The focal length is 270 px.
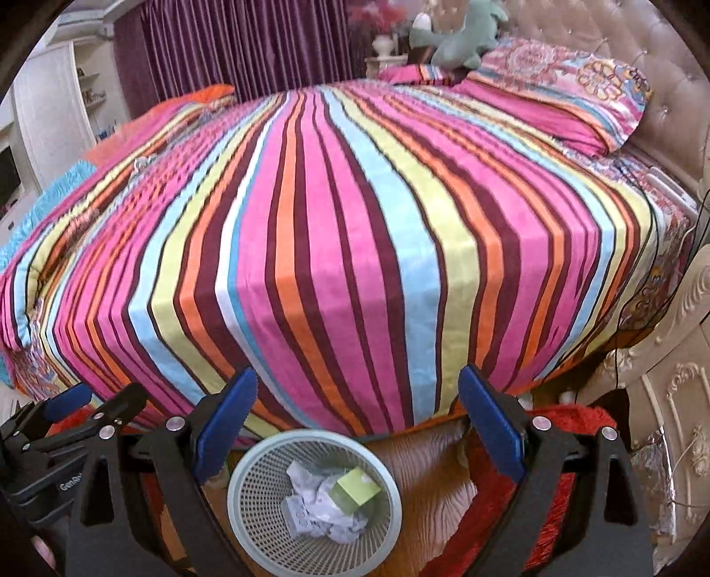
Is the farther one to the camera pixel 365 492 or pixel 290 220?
pixel 365 492

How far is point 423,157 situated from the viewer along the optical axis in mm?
308

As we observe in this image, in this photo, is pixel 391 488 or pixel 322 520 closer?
pixel 391 488

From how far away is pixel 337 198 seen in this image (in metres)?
0.254

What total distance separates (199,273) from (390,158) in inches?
10.20

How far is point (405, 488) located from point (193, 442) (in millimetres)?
564

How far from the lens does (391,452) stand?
1.695 feet

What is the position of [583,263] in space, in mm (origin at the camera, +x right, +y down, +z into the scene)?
(250, -32, 227)

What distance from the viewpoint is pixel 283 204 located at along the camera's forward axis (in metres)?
0.258

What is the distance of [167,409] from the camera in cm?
29.0

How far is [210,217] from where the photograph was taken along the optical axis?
266mm

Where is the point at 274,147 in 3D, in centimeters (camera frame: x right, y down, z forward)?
(-14.6, -25.0, 40.4)

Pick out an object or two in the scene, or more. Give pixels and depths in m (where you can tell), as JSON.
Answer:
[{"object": "green box", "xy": [355, 488], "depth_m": 0.333}, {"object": "ornate cream cabinet", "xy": [666, 377]}]

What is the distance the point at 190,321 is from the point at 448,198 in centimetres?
26.7

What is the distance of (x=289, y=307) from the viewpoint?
21.3 cm

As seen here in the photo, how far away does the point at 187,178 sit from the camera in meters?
0.382

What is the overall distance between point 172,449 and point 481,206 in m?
0.278

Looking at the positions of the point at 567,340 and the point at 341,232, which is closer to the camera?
the point at 341,232
